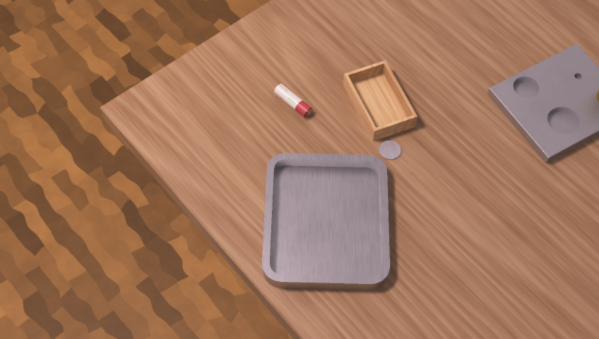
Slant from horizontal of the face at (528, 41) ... 0°
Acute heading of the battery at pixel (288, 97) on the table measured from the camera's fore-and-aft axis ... 46°
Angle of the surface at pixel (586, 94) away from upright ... 90°
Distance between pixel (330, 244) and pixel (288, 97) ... 0.19 m
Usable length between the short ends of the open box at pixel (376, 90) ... 0.08 m
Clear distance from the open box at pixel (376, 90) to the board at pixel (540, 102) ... 0.10 m
